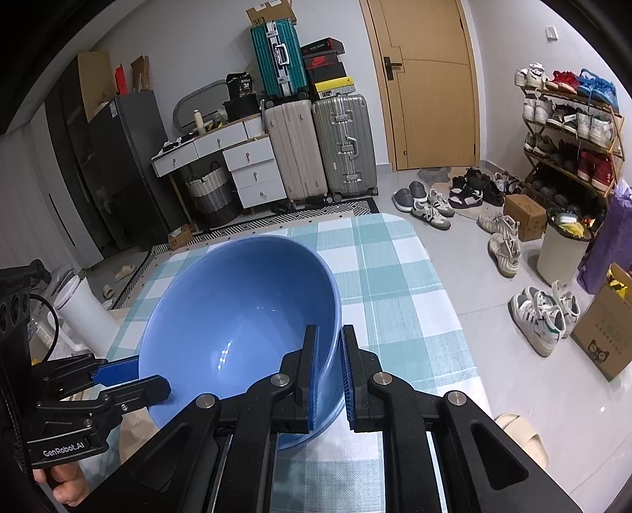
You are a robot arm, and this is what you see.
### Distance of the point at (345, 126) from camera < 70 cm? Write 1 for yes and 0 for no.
0

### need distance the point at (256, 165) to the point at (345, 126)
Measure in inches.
29.2 in.

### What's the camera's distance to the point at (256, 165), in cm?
171.0 cm.

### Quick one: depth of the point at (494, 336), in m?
0.787 m.

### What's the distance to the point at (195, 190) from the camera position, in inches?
69.8 in.

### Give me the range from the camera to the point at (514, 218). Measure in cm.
117.4 cm.

